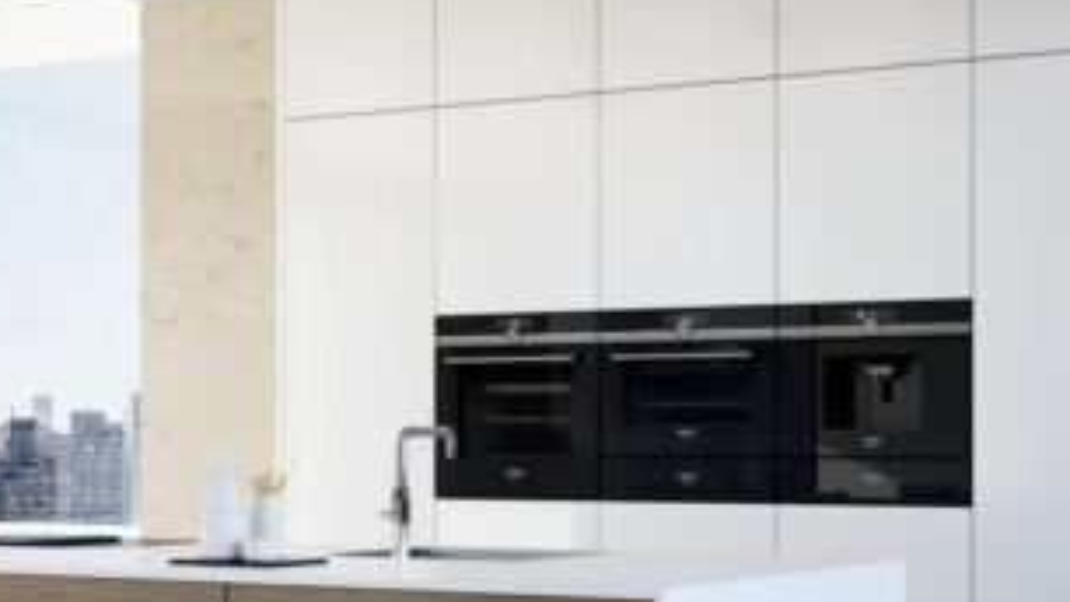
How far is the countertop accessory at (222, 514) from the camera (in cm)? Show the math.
Opposite edges: (227, 468), (221, 560)
Real size ~ 18.3 cm
Size in pixels = sqrt((227 - 221)**2 + (560 - 468)**2) = 92 px
Focal length ~ 2200 px
Depth = focal length * real size / size in pixels = 2200 * 18.3 / 92 = 437.6 cm
